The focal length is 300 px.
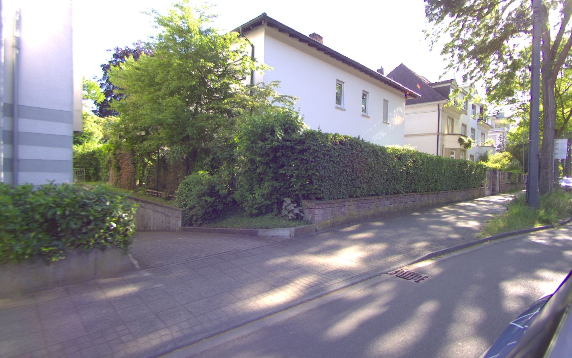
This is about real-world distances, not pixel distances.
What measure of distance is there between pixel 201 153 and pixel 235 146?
1.98m

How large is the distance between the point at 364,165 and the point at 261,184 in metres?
2.87

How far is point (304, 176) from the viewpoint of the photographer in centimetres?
716

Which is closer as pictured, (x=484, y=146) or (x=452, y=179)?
(x=452, y=179)

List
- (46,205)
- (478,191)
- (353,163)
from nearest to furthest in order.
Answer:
(46,205) → (353,163) → (478,191)

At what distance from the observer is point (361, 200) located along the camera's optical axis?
835 centimetres

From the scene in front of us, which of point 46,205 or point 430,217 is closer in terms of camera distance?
point 46,205

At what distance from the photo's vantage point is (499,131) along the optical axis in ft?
175

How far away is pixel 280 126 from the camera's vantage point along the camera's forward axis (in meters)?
7.31

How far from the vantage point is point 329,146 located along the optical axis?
23.1 feet

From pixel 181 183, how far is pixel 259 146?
149 inches

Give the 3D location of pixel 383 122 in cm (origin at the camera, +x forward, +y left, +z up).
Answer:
(1946, -666, 334)

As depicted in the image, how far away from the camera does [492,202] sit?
14.7 metres

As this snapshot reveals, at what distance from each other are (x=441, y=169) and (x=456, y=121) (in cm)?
2192

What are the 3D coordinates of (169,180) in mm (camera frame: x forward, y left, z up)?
(13109, 4992, -210)

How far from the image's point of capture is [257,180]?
816cm

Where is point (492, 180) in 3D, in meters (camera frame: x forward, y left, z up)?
(21.76, -15.47, -0.33)

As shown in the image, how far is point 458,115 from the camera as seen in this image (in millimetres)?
30982

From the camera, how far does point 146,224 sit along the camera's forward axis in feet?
37.2

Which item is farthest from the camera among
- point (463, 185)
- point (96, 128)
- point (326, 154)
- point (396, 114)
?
point (96, 128)

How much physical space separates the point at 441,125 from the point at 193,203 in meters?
26.5

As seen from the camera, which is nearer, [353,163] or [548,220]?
[353,163]

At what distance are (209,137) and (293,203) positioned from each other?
3.94 metres
